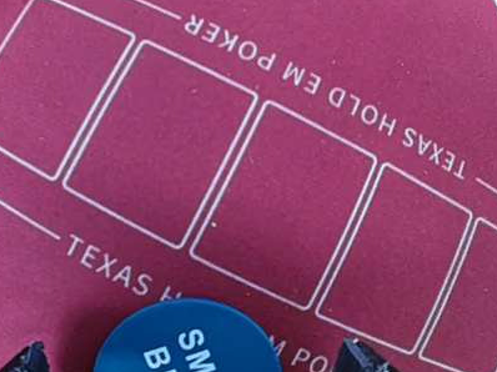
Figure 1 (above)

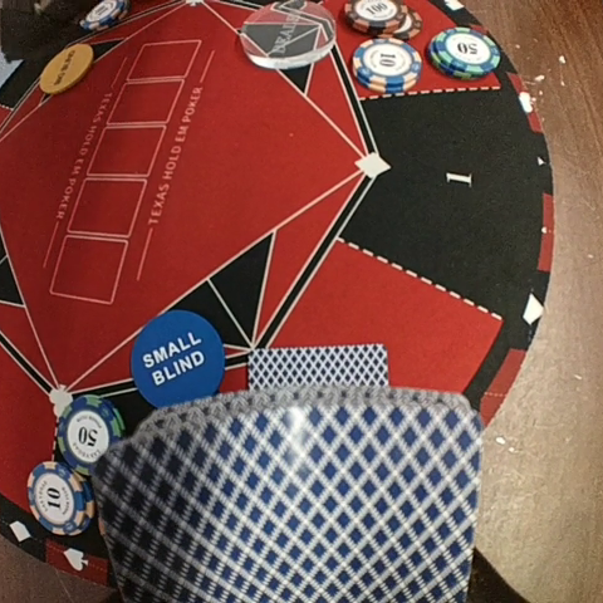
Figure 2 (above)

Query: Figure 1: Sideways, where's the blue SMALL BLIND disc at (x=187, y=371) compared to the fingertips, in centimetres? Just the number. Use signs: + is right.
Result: -0.2
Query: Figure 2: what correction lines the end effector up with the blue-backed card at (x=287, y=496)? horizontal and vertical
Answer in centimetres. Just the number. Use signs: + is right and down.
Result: [-0.5, -3.5]
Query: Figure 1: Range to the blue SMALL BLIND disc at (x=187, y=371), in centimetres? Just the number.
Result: 9.6
